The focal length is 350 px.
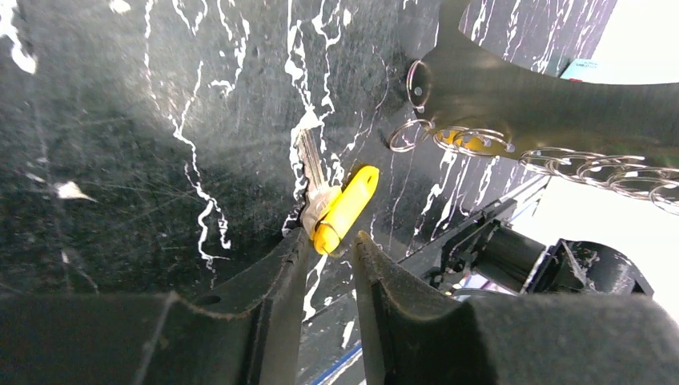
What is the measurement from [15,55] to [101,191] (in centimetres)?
3.3

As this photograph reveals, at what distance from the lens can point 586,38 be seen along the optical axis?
39.8 cm

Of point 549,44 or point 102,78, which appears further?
point 549,44

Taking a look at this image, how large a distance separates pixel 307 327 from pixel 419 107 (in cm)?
13.4

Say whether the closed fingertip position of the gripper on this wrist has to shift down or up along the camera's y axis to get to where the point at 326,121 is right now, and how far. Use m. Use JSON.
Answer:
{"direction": "up", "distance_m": 0.046}

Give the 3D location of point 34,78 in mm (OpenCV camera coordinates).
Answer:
(-59, -23, 67)

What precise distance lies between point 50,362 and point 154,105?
0.230 feet

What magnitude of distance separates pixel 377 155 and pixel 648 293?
12.94 inches

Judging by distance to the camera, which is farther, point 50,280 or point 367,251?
point 367,251

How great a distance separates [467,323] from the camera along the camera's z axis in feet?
0.119

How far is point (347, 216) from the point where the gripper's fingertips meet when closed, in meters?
0.016

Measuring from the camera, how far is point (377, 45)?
0.138 m

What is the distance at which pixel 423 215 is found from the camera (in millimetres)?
247

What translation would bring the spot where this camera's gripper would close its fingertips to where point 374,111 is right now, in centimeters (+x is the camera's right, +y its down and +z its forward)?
(2.1, -5.5, 0.5)

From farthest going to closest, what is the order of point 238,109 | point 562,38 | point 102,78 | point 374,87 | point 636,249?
point 636,249
point 562,38
point 374,87
point 238,109
point 102,78

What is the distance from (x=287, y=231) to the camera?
144mm

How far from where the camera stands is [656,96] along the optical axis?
0.345 feet

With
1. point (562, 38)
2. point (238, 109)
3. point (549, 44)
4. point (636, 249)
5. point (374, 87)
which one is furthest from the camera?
point (636, 249)

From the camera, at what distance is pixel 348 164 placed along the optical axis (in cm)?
15.6

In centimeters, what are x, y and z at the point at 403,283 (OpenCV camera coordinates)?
(1.8, 2.2, 8.7)

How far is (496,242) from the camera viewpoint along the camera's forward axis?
0.371m

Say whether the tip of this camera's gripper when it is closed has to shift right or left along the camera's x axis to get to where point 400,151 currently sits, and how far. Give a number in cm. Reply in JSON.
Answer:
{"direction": "right", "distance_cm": 3.9}

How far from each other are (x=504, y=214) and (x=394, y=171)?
29.4cm

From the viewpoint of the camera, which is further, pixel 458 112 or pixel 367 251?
pixel 458 112

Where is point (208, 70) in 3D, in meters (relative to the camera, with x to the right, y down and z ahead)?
(-0.033, -0.034, 0.092)

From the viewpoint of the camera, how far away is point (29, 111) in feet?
0.226

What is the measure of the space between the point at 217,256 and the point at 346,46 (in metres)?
0.088
